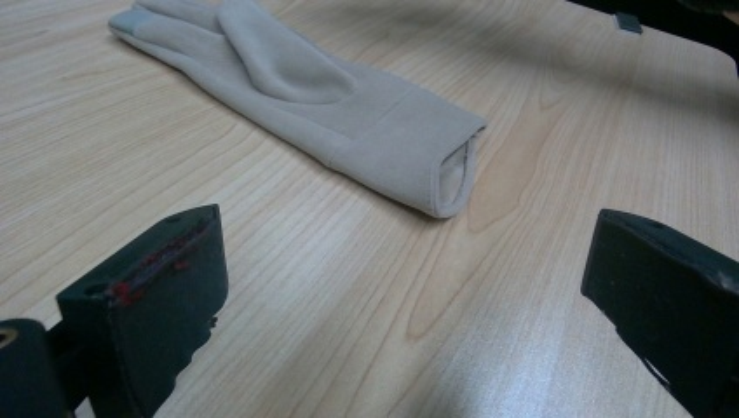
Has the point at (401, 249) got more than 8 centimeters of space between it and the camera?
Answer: yes
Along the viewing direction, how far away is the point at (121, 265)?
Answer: I'd say 6.1 centimeters.
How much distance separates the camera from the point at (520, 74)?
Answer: 27.4 centimeters, roughly.
